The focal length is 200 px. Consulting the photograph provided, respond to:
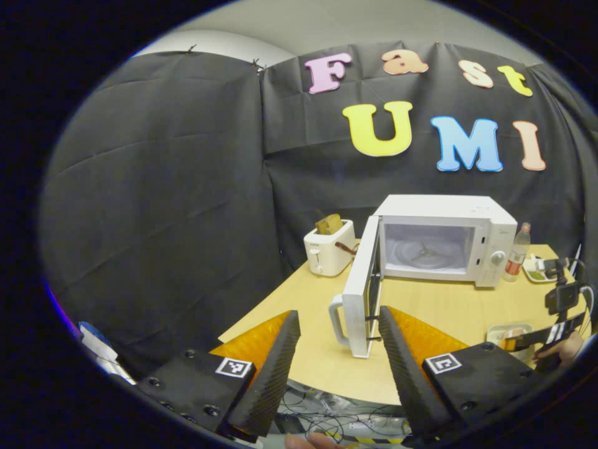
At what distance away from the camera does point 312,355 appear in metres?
0.379

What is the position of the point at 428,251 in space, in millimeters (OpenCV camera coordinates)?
(481, 114, 628)

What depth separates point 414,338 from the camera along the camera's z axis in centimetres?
7.9

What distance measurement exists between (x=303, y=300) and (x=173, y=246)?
0.564 metres

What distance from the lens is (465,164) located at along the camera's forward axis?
67.3 cm

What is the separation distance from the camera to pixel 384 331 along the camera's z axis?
0.108m

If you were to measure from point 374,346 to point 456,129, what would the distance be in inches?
41.98

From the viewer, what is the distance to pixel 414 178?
0.827m

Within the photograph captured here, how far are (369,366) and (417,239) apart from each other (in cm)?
54.4

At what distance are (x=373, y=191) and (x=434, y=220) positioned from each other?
0.513 m

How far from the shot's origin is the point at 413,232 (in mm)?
649

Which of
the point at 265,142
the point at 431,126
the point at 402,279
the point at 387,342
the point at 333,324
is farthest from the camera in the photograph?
the point at 265,142

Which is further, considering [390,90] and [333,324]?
[390,90]

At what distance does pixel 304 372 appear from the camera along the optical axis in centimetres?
33.0

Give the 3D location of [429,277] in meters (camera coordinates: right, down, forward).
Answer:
(0.416, 0.199, 0.522)

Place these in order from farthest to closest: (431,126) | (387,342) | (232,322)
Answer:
(232,322) > (431,126) > (387,342)

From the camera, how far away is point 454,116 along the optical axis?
1.966ft

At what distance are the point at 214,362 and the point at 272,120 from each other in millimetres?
1214

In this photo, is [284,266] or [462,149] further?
[284,266]

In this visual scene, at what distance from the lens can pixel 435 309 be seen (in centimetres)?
40.9

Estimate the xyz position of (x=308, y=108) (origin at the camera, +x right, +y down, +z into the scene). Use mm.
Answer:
(20, -725, 926)

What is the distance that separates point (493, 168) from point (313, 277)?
1.058 meters

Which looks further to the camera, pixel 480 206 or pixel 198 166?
pixel 198 166
